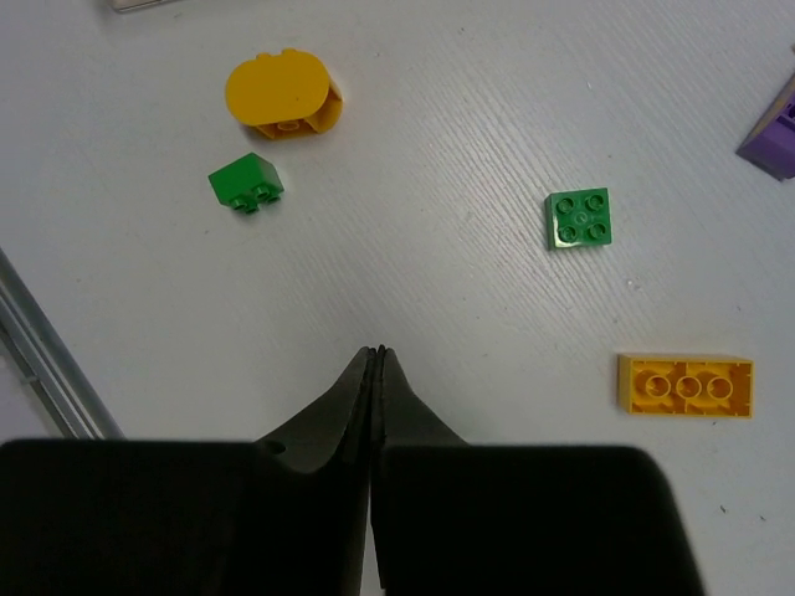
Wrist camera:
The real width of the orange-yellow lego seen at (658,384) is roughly three centimetres.
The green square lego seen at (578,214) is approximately three centimetres in width.
